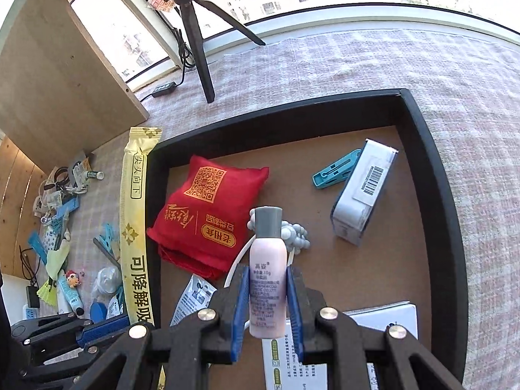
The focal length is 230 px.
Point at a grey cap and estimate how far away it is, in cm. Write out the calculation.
Location: (267, 216)
Edges: (268, 206), (268, 237)
Size in the image = 237 - 206 = 31 px
Actual size: about 1.6 cm
Distance from the camera = focal length * actual size / size in the image = 230 * 1.6 / 31 = 11.9 cm
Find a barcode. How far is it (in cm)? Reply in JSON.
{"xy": [373, 176], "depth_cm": 13.7}
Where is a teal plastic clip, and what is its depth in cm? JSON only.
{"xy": [336, 173], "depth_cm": 20.1}
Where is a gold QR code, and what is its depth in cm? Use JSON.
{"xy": [207, 179], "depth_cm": 20.9}
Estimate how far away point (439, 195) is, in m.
0.140
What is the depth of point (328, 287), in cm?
18.9
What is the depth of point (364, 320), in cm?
14.0
